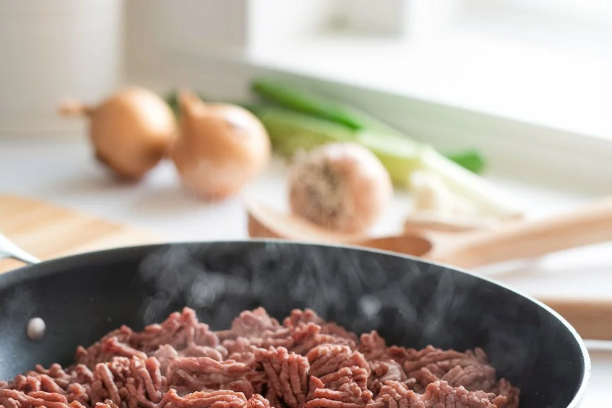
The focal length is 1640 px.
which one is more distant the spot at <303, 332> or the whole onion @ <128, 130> The whole onion @ <128, 130>
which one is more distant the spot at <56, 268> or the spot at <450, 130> The spot at <450, 130>
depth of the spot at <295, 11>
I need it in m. Approximately 1.46 metres
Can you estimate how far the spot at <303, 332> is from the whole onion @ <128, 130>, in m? Approximately 0.46 metres
